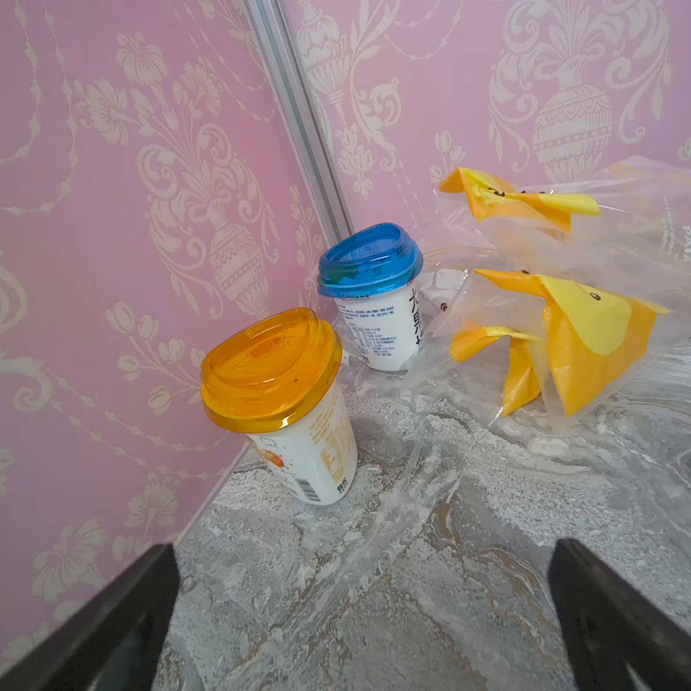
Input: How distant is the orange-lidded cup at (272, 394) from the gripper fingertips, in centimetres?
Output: 13.5 centimetres
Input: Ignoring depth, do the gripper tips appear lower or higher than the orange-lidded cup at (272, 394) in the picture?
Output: lower
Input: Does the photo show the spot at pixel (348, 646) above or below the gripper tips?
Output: below
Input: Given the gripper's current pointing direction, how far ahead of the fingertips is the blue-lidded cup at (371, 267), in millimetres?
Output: 245 millimetres
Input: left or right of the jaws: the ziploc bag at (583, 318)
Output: right
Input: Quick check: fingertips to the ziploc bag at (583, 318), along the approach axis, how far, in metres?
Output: 0.153 metres
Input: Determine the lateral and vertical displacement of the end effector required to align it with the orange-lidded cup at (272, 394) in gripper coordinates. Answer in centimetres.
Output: left 5.2 centimetres and down 3.6 centimetres
